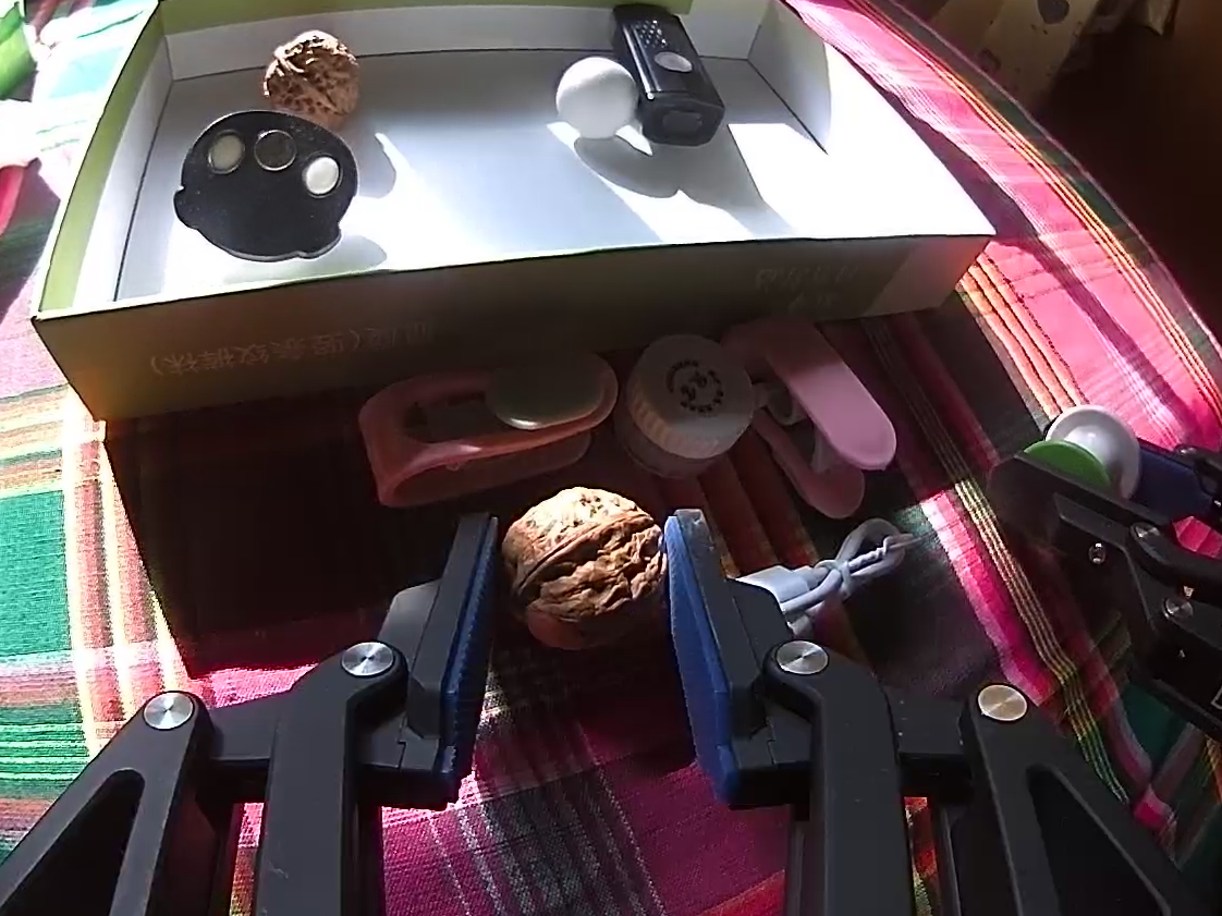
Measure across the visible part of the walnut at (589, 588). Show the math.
Real size ≈ 2.8 cm
Opposite edges: (569, 488), (601, 644)
Size in pixels = √((601 - 569)² + (644 - 488)²) = 159 px
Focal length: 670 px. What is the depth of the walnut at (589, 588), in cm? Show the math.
Depth = focal length · real size / size in pixels = 670 · 2.8 / 159 = 11.8 cm
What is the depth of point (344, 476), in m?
0.130
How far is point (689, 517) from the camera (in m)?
0.113
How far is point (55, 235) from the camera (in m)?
0.103
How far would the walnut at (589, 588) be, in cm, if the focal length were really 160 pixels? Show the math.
Depth = focal length · real size / size in pixels = 160 · 2.8 / 159 = 2.8 cm
